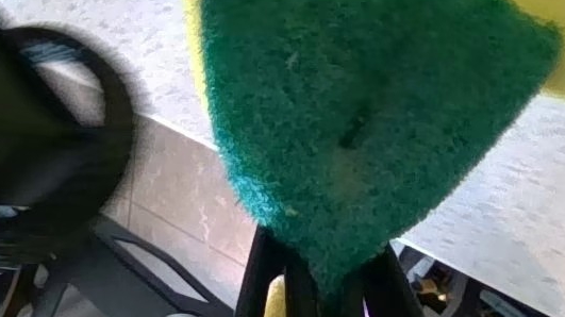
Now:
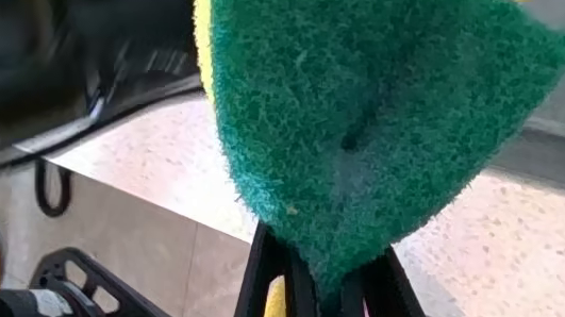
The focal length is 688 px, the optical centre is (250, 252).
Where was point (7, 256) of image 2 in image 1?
out of view
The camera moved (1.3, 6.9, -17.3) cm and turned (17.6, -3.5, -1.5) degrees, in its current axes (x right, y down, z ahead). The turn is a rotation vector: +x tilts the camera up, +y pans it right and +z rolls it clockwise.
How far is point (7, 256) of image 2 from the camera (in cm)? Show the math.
Same point in image 1: out of view, so can't triangulate
Estimated depth ≈ 233.0 cm
